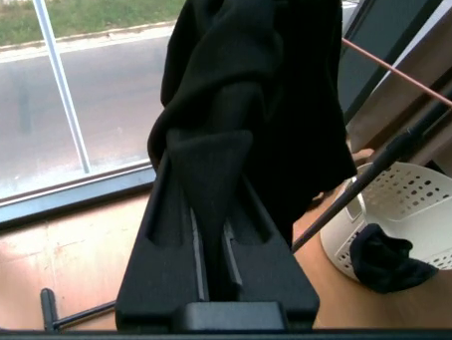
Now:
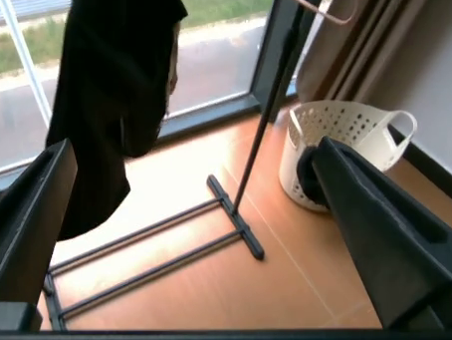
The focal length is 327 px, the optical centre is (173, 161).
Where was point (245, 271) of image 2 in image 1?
out of view
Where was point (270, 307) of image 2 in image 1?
out of view
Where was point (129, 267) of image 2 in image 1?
out of view
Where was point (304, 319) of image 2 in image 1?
out of view
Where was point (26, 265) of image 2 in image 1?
on the gripper
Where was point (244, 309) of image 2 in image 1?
out of view
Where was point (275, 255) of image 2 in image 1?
out of view
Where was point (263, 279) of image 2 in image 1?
out of view
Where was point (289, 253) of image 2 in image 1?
hidden
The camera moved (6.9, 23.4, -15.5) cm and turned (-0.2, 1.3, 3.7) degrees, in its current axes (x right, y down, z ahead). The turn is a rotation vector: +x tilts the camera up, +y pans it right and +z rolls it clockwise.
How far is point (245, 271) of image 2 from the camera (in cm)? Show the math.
Same point in image 1: out of view, so can't triangulate
Estimated depth ≈ 110.9 cm
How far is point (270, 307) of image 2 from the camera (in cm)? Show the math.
Same point in image 1: out of view, so can't triangulate
Estimated depth ≈ 104.3 cm
